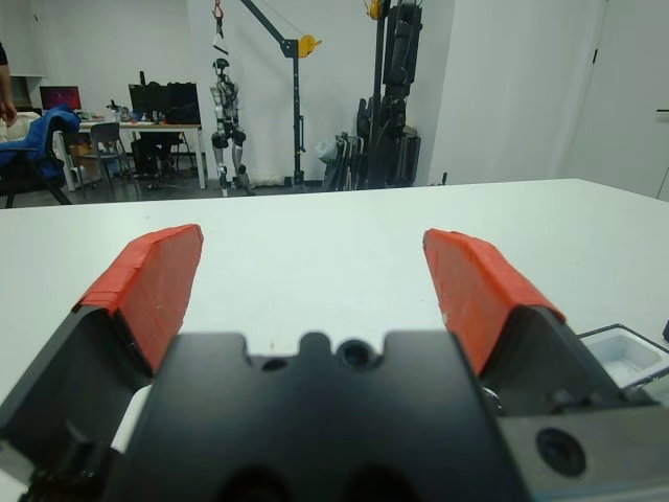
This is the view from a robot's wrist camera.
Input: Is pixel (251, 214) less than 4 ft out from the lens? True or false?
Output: True
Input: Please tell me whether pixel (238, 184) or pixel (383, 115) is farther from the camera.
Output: It would be pixel (238, 184).
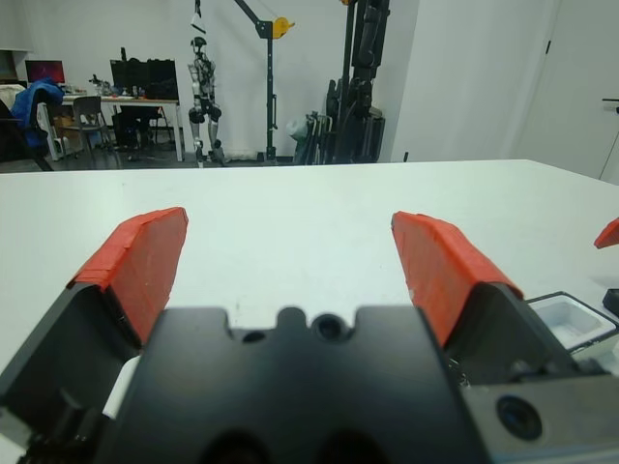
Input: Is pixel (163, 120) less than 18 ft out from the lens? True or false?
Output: True
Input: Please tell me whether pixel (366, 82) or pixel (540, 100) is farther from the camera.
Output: It would be pixel (540, 100).
